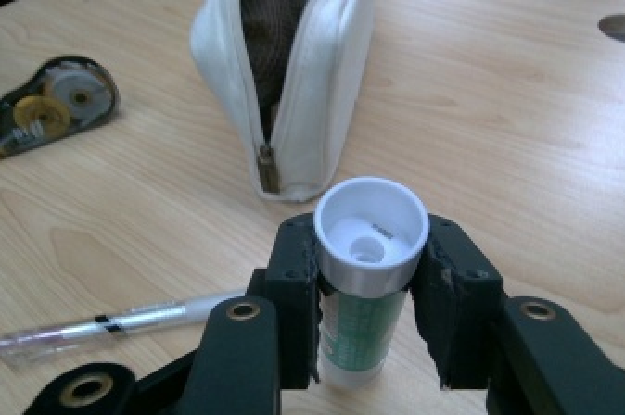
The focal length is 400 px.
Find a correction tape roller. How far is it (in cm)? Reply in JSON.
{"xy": [63, 102], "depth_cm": 26.6}
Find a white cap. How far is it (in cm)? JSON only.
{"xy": [369, 212], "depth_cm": 10.3}
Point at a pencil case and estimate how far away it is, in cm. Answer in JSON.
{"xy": [292, 125], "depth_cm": 18.7}
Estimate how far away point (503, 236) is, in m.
0.212
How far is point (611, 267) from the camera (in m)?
0.197
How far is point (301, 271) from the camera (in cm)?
7.7
